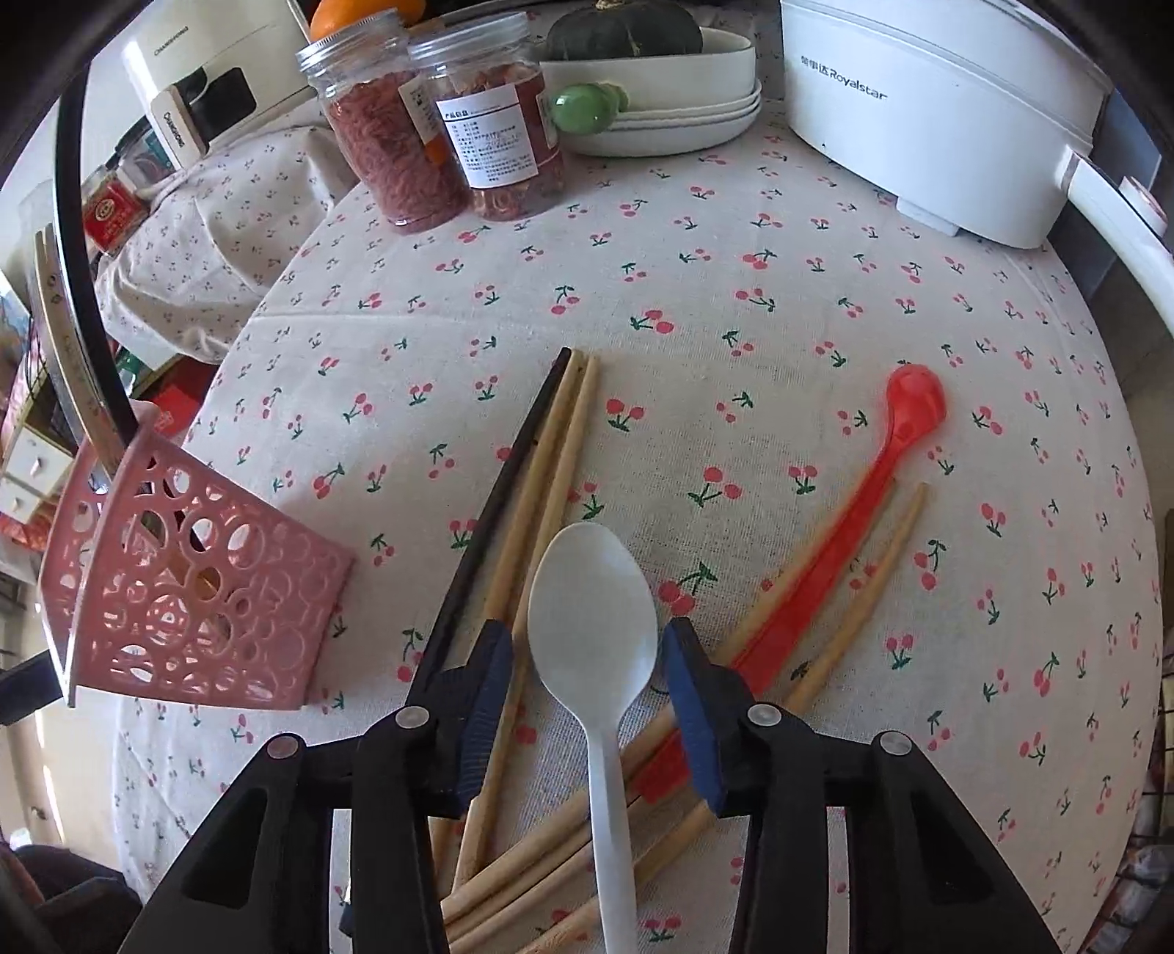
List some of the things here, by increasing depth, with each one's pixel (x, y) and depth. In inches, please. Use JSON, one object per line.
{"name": "wooden chopstick", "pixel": [516, 897], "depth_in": 3.9}
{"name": "wooden chopstick", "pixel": [559, 832], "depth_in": 4.1}
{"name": "wooden chopstick", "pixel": [481, 813], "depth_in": 4.4}
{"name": "white plastic spoon", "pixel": [593, 629], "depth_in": 4.8}
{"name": "red plastic spoon", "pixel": [916, 398], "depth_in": 5.3}
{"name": "wooden chopstick", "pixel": [504, 579], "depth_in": 5.4}
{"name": "white plate", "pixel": [676, 139], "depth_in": 7.4}

